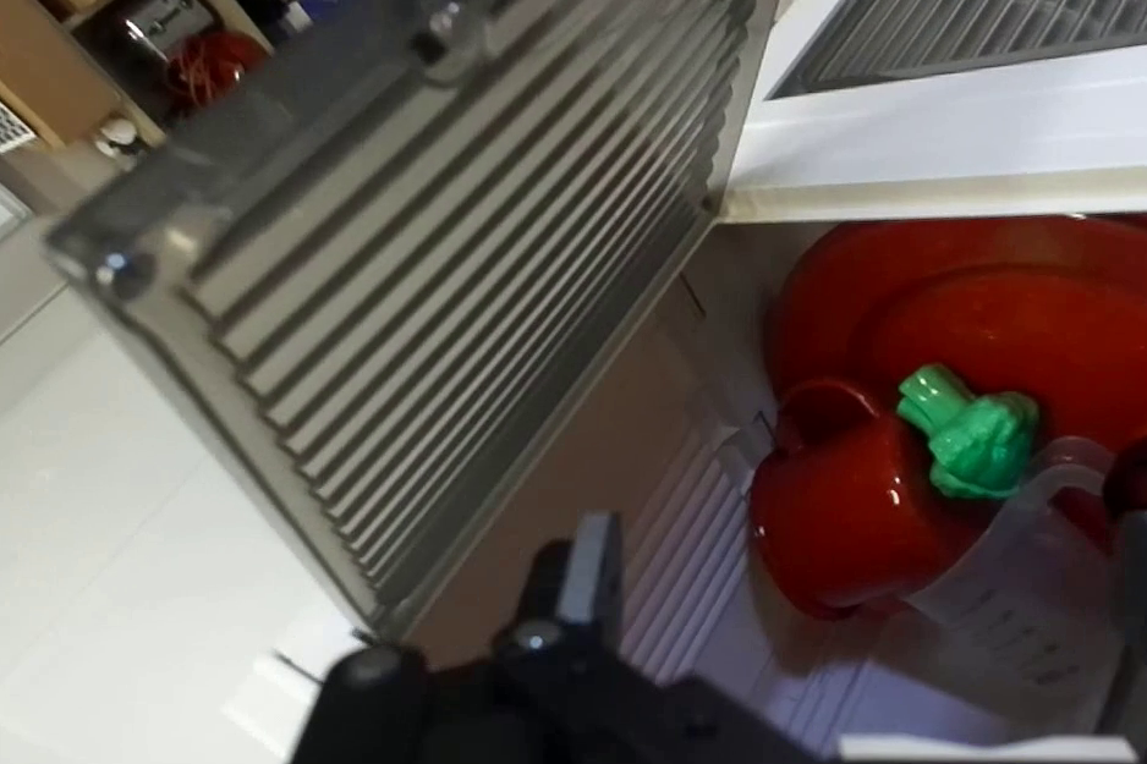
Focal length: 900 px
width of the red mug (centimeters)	10
